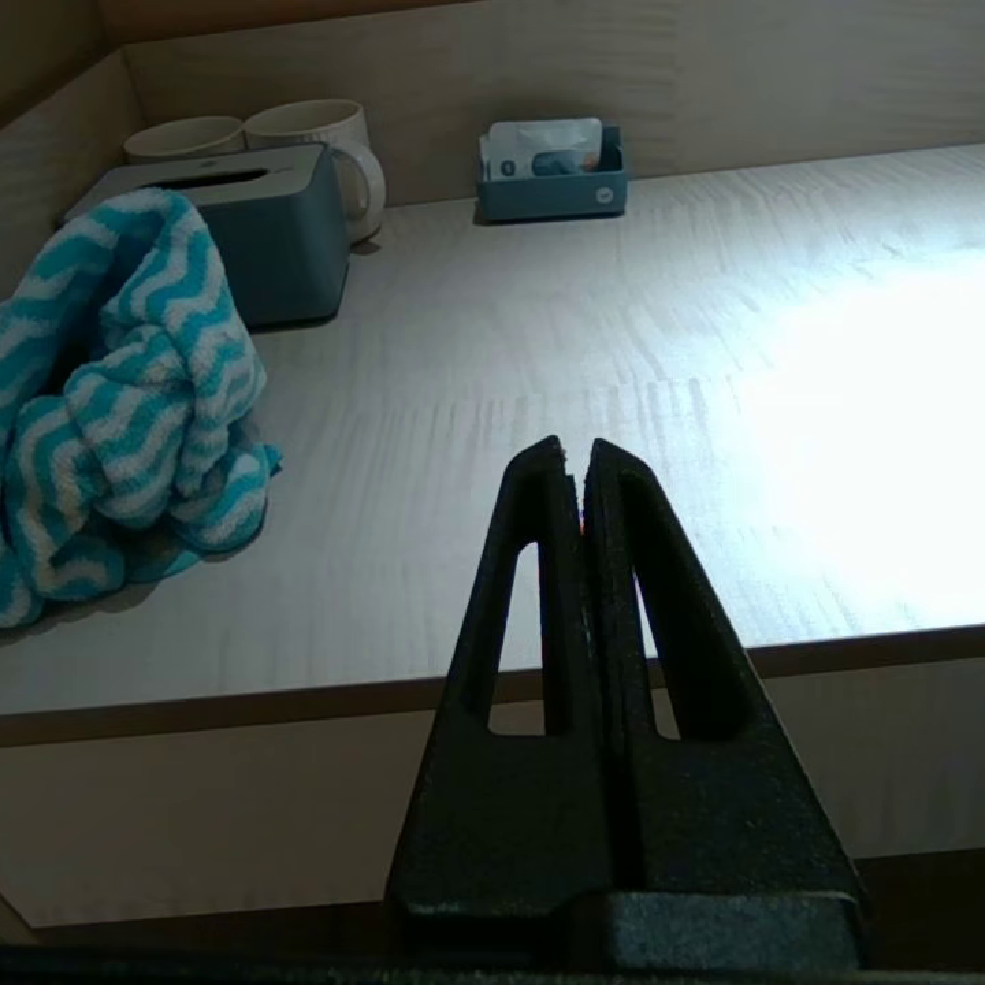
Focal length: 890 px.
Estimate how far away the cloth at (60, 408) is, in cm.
38.3
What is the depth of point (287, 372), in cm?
54.6
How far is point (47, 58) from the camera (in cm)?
57.8
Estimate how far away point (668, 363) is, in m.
0.511
